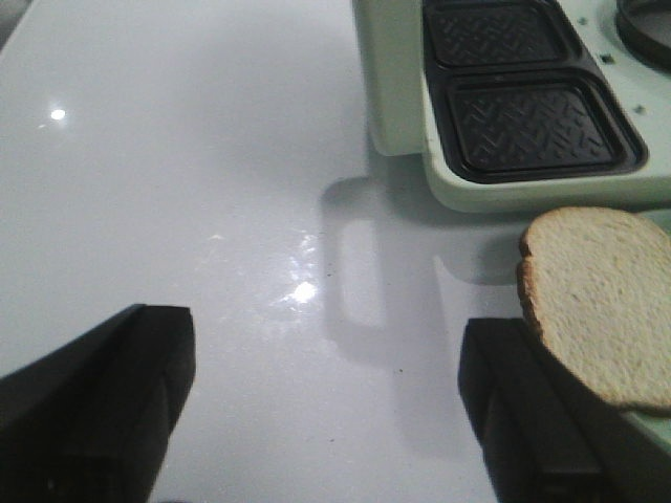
- depth of pixel (x=536, y=246)
- 33.8 centimeters
- How far away does pixel (x=315, y=127) sit from the point where this was shot?
- 48.1 centimeters
- Can you tell how much farther the camera is from pixel (x=435, y=38) than from pixel (x=561, y=331)?
- 15.3 centimeters
- Camera distance of pixel (x=5, y=44)?
- 59.3 centimeters
- Which of pixel (x=60, y=460) and pixel (x=328, y=72) is at the front, depth-wise?
- pixel (x=60, y=460)
